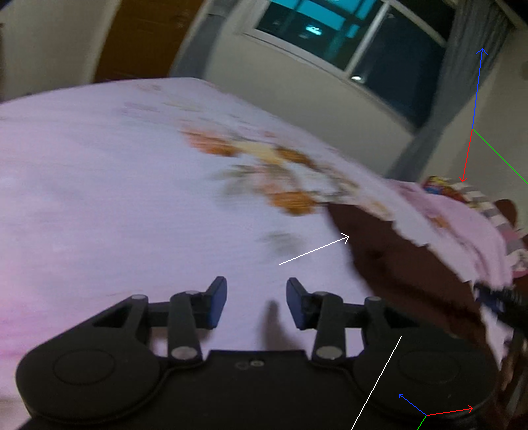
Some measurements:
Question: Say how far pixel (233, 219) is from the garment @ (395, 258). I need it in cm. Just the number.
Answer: 27.3

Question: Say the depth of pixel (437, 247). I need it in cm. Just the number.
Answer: 61.3

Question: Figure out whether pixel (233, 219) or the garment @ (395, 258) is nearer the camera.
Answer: pixel (233, 219)

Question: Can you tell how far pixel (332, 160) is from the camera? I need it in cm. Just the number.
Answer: 75.5

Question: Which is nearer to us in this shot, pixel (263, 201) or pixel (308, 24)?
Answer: pixel (263, 201)

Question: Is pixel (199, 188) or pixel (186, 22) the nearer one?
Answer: pixel (199, 188)

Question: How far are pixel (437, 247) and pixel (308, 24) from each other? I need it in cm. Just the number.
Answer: 169.1

